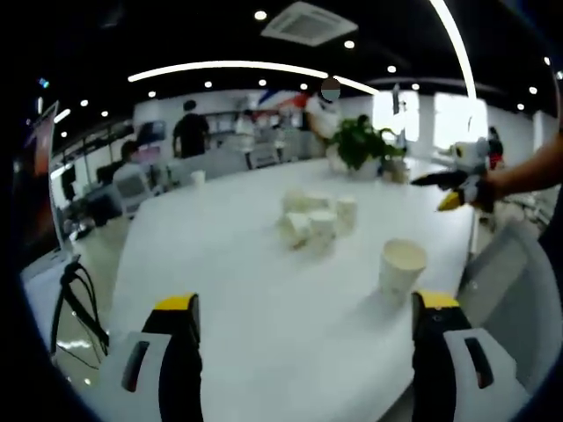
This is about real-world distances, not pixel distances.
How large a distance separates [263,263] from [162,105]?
5624 mm

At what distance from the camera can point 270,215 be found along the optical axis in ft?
1.918

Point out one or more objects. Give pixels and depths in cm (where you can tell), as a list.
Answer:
- potted plant (360,141): 81.8 cm
- grey chair (515,272)
- white table (219,272): 34.6 cm

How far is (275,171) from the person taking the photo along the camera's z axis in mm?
1197

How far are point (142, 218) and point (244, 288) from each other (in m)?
0.686

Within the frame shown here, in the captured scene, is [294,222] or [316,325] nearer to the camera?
[316,325]

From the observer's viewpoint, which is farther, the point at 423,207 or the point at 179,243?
the point at 423,207

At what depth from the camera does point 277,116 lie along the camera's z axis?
586.1 centimetres

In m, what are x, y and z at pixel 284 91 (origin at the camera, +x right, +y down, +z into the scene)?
(-0.511, -4.441, 5.708)

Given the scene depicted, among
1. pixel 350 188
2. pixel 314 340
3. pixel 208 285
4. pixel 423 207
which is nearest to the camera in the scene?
pixel 314 340

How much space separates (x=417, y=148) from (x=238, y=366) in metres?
6.129

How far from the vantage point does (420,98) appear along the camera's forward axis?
12.701 feet

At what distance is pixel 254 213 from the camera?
0.607 metres

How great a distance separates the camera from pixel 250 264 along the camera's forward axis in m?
0.372

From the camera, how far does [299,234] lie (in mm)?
368

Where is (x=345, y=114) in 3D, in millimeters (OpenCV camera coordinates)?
(1786, -3860, 6337)

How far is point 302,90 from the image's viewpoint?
6.079 meters

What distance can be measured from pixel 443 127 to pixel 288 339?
599.2cm
